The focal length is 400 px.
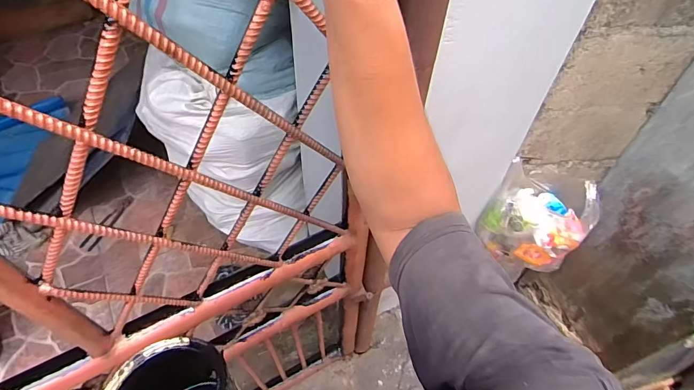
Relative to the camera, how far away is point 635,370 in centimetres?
143.9

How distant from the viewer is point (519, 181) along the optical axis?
1000 millimetres

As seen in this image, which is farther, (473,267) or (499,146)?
(499,146)

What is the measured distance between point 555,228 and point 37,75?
2.11 meters

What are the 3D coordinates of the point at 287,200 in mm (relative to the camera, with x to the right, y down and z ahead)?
(-184, 16, 1235)

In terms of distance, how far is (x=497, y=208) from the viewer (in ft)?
3.33

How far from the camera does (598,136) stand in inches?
37.31

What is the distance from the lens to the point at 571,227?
3.237ft

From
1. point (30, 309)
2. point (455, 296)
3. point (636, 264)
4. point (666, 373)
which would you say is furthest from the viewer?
point (666, 373)

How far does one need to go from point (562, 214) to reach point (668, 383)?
914 millimetres

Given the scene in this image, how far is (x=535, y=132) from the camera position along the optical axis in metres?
0.91

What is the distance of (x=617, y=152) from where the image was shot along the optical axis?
97.8 cm

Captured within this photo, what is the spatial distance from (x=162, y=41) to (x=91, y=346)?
416mm

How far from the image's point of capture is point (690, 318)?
0.94 metres

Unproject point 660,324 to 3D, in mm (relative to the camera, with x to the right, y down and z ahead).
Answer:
(805, 333, 1028)

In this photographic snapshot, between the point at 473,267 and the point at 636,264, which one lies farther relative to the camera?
the point at 636,264

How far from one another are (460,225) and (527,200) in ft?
2.44

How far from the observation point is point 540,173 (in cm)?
100.0

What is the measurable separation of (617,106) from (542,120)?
0.539 feet

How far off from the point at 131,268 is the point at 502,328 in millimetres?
1340

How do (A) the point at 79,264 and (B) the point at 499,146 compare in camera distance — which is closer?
(B) the point at 499,146

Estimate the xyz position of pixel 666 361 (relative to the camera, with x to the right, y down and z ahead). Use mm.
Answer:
(1077, 561, 1349)

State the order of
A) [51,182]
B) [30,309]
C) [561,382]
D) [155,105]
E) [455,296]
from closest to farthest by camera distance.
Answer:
[561,382] → [455,296] → [30,309] → [155,105] → [51,182]
